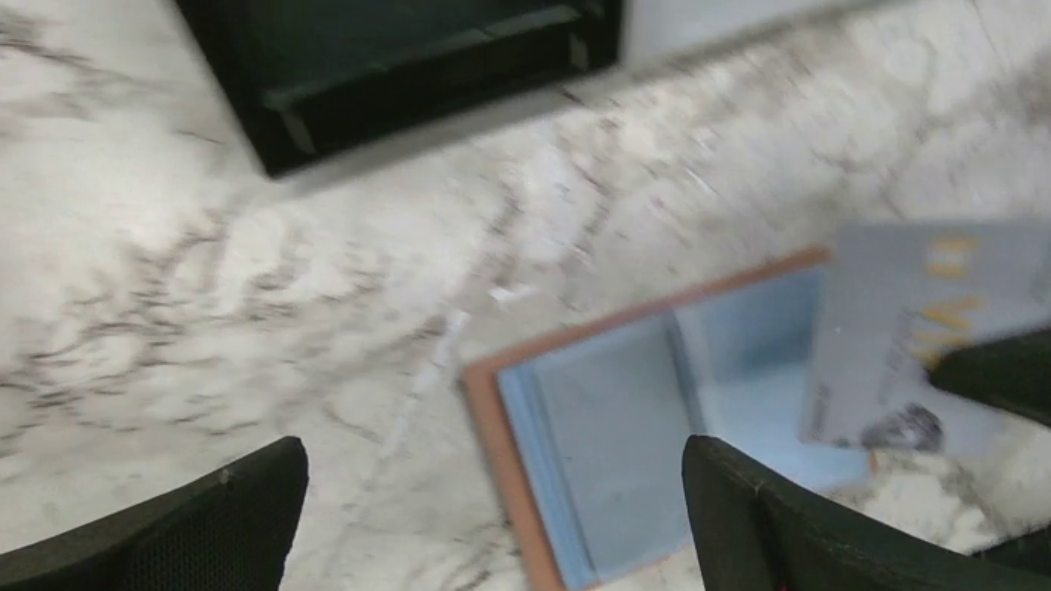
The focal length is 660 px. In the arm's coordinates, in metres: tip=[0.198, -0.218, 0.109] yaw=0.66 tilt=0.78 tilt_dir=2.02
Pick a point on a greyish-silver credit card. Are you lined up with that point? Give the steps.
Greyish-silver credit card: pixel (935, 285)
Spot straight below the gripper: (450, 387)
Gap right in the image: about 0.114 m
Gap up in the image: about 0.037 m
Image right, in the arm's axes = (cos(yaw), sin(yaw)) = (cos(0.66), sin(0.66)) = (0.790, 0.613)
Image up, in the arm's axes = (-sin(yaw), cos(yaw)) = (-0.613, 0.790)
Move = gap right * image right + gap up * image up = 0.114 * (0.790, 0.613) + 0.037 * (-0.613, 0.790) = (0.067, 0.099) m
Target = tip + move = (0.198, -0.218) + (0.067, 0.099) = (0.265, -0.119) m
Length of the move = sqrt(0.067^2 + 0.099^2) = 0.120 m
Lined up (within 0.02 m)? 0.120 >= 0.02, so no
